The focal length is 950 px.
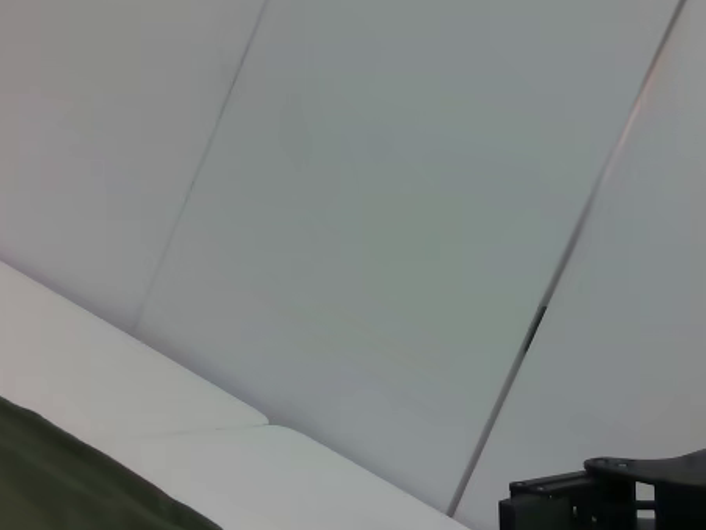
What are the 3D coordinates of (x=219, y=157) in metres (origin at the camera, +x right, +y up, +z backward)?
(-0.138, 0.112, -0.981)

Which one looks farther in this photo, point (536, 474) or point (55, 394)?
point (536, 474)

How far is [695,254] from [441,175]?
0.762 ft

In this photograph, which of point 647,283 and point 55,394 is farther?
point 647,283

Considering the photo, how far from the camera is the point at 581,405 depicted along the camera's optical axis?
2.685ft

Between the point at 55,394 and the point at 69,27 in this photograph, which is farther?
the point at 69,27

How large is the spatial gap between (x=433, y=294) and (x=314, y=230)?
138 millimetres

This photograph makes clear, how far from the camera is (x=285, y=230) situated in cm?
94.3

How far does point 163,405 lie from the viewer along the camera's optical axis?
793 millimetres

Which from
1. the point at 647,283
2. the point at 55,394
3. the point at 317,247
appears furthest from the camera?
the point at 317,247

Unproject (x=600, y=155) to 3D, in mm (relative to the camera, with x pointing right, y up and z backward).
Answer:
(215, 95, -839)

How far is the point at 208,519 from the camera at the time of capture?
22.11 inches

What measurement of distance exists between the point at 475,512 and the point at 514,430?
0.079 meters

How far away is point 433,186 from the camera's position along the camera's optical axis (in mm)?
892

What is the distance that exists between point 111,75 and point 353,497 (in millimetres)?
546

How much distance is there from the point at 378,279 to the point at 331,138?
15.0cm

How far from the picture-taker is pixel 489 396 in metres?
0.849

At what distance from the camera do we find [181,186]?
99.3cm

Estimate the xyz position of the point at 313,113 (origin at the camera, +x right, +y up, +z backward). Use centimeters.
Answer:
(-4.0, 15.1, -94.8)

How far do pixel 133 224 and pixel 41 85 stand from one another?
206mm

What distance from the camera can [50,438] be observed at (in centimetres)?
59.7

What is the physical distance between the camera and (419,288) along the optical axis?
0.885m

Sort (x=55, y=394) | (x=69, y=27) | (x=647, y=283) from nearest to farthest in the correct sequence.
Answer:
(x=55, y=394)
(x=647, y=283)
(x=69, y=27)
